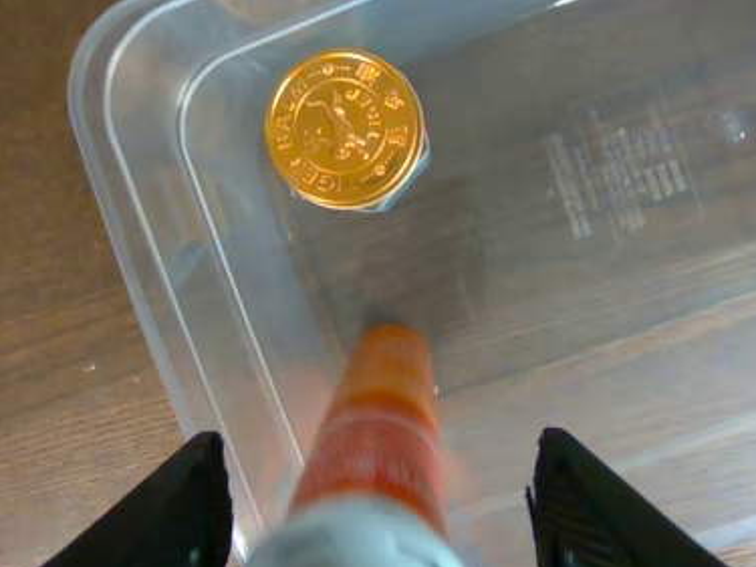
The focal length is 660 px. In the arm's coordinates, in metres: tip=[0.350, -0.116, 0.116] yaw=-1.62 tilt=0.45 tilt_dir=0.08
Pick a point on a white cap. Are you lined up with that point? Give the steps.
White cap: at (355, 547)
Where the gripper would land: (380, 464)
Gap right in the picture: about -0.002 m
Gap up in the picture: about -0.004 m
Picture right, in the arm's axes = (cos(yaw), sin(yaw)) = (cos(-1.62), sin(-1.62)) = (-0.049, -0.999)
Picture up, in the arm's axes = (-sin(yaw), cos(yaw)) = (0.999, -0.049)
Move = gap right * picture right + gap up * picture up = -0.002 * (-0.049, -0.999) + (-0.004) * (0.999, -0.049) = (-0.004, 0.002) m
Target = tip + move = (0.350, -0.116) + (-0.004, 0.002) = (0.346, -0.114) m
Distance to move = sqrt((-0.004)^2 + 0.002^2) = 0.004 m
Lined up (within 0.02 m)? 0.004 < 0.02, so yes
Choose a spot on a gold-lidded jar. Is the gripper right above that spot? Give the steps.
Gold-lidded jar: at (347, 142)
Where the gripper would land: (380, 464)
Gap right in the picture: about -0.013 m
Gap up in the picture: about 0.055 m
Picture right, in the arm's axes = (cos(yaw), sin(yaw)) = (cos(-1.62), sin(-1.62)) = (-0.049, -0.999)
Picture up, in the arm's axes = (-sin(yaw), cos(yaw)) = (0.999, -0.049)
Move = gap right * picture right + gap up * picture up = -0.013 * (-0.049, -0.999) + 0.055 * (0.999, -0.049) = (0.056, 0.010) m
Target = tip + move = (0.350, -0.116) + (0.056, 0.010) = (0.406, -0.106) m
Distance to move = sqrt(0.056^2 + 0.010^2) = 0.057 m
Lined up (within 0.02 m)? 0.057 >= 0.02, so no
